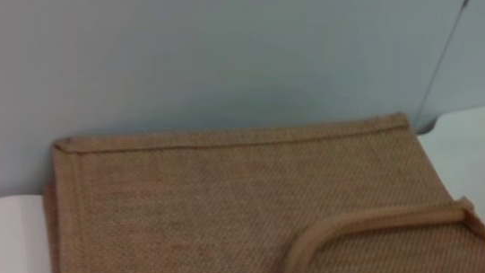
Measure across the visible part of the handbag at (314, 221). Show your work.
Real span ≈ 26.4 cm
Edge pixels: (47, 221), (481, 221)
Span in pixels = 481 - 47 = 434 px
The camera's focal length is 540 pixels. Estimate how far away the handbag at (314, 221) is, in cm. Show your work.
Depth = focal length * real span / span in pixels = 540 * 26.4 / 434 = 32.8 cm
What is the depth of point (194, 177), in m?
0.346
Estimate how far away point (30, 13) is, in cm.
29.4
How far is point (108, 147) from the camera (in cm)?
34.8
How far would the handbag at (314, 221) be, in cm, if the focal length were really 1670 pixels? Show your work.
Depth = focal length * real span / span in pixels = 1670 * 26.4 / 434 = 101.6 cm
